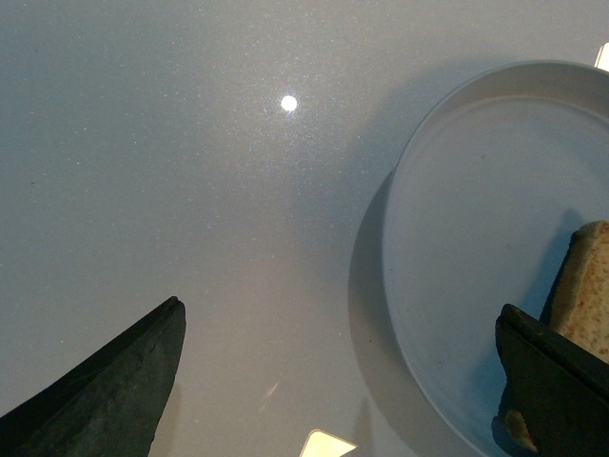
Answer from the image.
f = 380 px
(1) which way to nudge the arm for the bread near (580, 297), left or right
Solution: To bring the tool in line with the bread near (580, 297), nudge it right.
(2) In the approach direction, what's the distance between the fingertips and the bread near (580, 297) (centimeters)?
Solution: Looking down the gripper's axis, the fingertips are behind the bread near (580, 297) by 5.9 centimetres.
